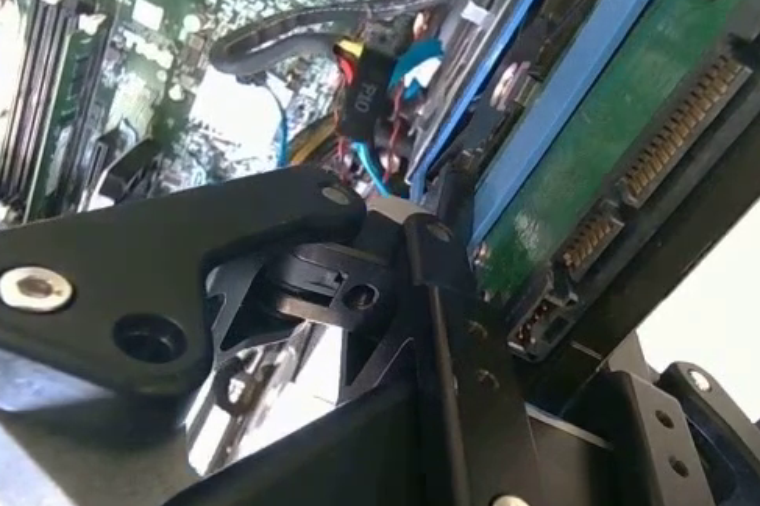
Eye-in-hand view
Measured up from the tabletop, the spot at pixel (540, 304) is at 25 centimeters.
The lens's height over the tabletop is 33 centimeters.
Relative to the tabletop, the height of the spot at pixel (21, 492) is 29 centimeters.
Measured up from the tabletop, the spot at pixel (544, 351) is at 25 centimeters.
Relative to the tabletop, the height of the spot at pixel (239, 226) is 26 centimeters.
